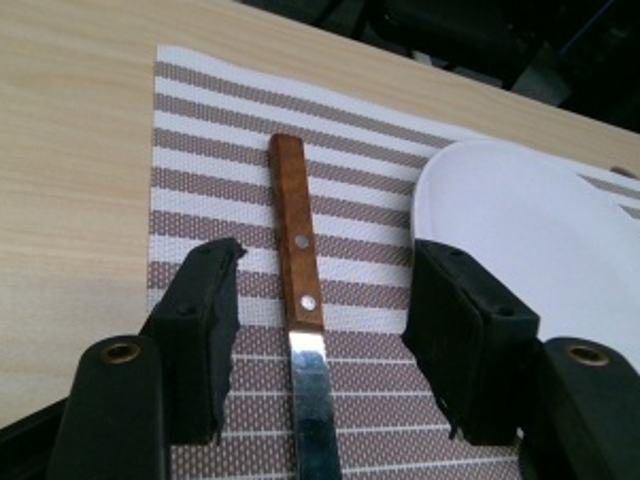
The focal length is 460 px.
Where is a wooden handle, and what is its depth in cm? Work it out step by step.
Pixel: (285, 147)
Endpoints: (277, 234), (311, 231)
Size in the image = sqrt((311 - 277)**2 + (234 - 231)**2) = 34 px
Real size ~ 1.4 cm
Depth = focal length * real size / size in the image = 460 * 1.4 / 34 = 18.9 cm
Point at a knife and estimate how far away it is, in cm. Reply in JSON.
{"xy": [320, 476], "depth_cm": 13.9}
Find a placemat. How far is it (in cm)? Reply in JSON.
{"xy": [226, 105], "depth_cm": 22.5}
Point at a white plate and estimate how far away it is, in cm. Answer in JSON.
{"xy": [504, 204], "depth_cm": 25.9}
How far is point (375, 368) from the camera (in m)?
0.175
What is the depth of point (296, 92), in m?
0.253
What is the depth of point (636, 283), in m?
0.265
